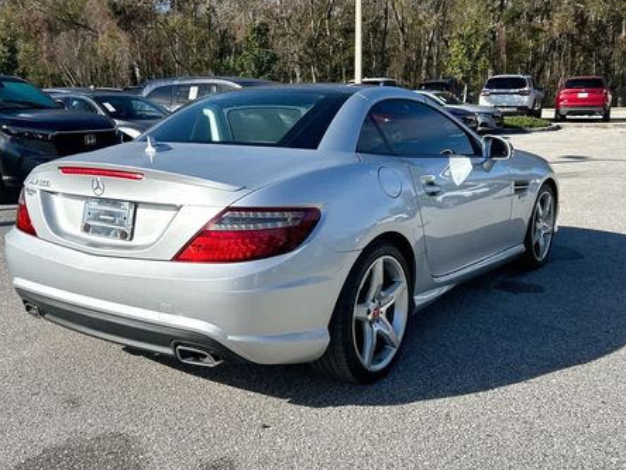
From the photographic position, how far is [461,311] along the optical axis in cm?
474

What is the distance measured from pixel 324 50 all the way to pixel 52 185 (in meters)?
37.4

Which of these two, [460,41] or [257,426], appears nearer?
[257,426]

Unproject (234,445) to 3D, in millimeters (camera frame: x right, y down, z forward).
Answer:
(-339, 909, 2945)

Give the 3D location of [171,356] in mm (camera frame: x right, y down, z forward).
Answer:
(-639, 547, 3065)

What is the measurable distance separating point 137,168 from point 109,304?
636 millimetres

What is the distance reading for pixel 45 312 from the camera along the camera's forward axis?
3.41 metres

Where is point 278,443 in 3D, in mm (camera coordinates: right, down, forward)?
(-151, 906, 2966)

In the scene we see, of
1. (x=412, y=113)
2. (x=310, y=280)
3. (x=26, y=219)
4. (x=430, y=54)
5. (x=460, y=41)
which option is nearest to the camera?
(x=310, y=280)

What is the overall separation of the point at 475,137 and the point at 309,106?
150 centimetres

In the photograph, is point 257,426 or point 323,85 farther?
point 323,85

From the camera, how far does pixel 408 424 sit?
3.15 m

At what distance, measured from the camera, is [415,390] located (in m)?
3.50

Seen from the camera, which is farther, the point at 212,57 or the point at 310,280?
the point at 212,57

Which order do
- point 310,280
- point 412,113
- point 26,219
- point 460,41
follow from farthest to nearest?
point 460,41, point 412,113, point 26,219, point 310,280

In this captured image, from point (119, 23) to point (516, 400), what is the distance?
119 feet

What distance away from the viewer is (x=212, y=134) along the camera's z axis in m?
3.96

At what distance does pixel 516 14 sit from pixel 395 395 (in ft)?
126

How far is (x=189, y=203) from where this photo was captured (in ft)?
9.66

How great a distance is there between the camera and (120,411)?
3227mm

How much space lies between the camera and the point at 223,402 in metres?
3.33

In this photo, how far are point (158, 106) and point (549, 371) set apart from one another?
434 inches

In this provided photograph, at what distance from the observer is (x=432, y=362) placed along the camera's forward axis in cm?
385
